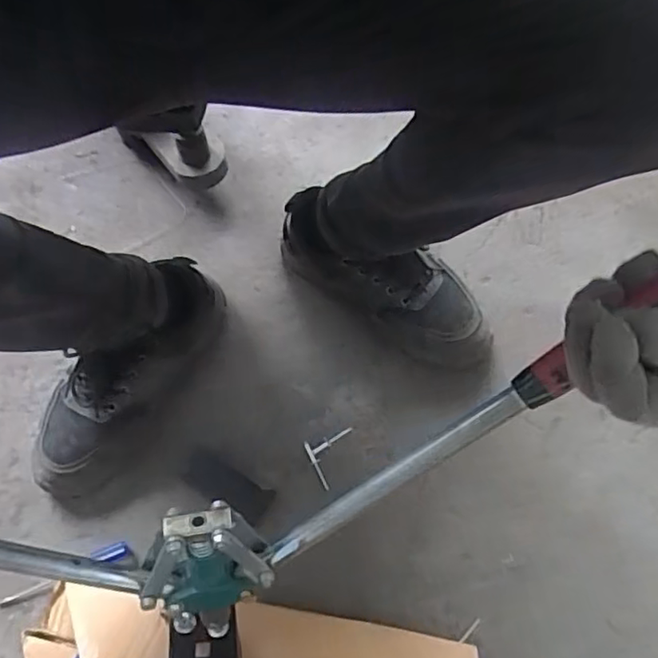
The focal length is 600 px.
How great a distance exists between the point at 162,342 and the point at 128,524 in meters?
0.17

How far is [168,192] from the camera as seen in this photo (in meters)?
0.76

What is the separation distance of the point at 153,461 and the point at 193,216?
0.32 metres

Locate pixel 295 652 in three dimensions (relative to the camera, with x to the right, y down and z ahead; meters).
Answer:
(-0.027, 0.257, 0.479)

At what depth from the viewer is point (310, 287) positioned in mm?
690

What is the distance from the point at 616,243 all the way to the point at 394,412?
1.086 feet

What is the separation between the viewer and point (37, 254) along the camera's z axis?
45.8 cm

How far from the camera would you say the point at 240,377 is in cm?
63.1

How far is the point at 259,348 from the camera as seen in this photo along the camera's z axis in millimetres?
658

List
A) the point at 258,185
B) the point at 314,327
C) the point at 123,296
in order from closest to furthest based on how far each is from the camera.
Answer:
the point at 123,296 → the point at 314,327 → the point at 258,185

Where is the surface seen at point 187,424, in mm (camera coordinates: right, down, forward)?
(-138, 93, 586)

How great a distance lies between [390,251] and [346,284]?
0.10 m

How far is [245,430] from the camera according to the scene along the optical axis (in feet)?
1.96

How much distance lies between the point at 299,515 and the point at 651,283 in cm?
37.4

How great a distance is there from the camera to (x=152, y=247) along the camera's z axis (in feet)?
2.45

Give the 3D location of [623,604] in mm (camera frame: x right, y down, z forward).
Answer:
(258, 242, 528)

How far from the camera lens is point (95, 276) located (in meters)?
0.50

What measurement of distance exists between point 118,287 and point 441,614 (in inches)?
15.57

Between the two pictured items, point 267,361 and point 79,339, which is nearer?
point 79,339

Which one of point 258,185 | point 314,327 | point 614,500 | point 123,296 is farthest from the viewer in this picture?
point 258,185

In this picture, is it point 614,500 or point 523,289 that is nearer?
point 614,500

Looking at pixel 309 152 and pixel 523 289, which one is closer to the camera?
pixel 523 289

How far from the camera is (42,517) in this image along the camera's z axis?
584mm
